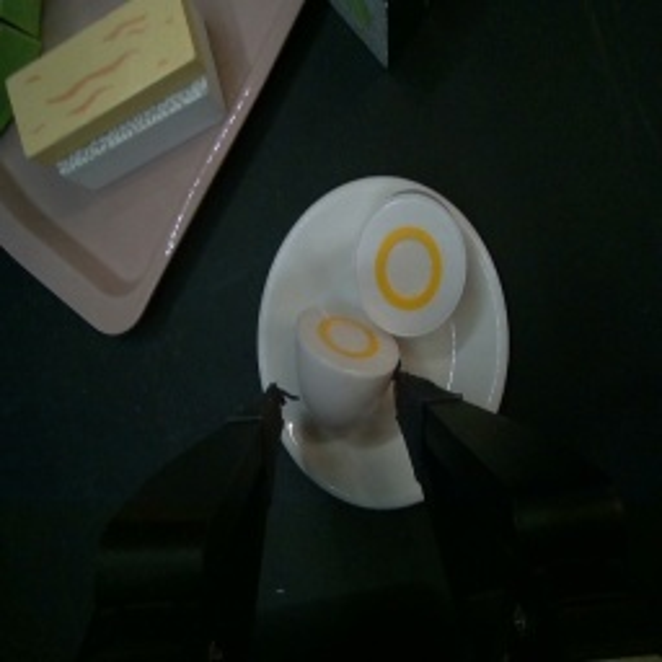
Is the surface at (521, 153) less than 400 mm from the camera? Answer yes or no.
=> Yes.
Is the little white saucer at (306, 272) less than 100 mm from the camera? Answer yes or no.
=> No.
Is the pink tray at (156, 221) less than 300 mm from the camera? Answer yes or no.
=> Yes.
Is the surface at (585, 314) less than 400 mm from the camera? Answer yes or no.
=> Yes.
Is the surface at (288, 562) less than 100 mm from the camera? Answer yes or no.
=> No.
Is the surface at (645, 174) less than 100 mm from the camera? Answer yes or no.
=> No.
